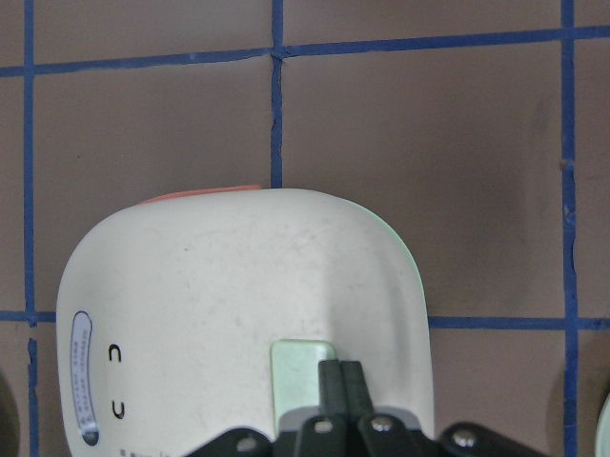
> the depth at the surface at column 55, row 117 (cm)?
42.5 centimeters.
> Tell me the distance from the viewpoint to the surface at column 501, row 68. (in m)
0.371 meters.
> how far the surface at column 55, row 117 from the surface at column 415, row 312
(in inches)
15.5 inches.
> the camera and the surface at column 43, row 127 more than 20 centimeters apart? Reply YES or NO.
YES.
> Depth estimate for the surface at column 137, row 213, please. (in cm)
24.7 centimeters.
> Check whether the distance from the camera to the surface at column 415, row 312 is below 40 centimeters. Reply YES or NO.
YES.
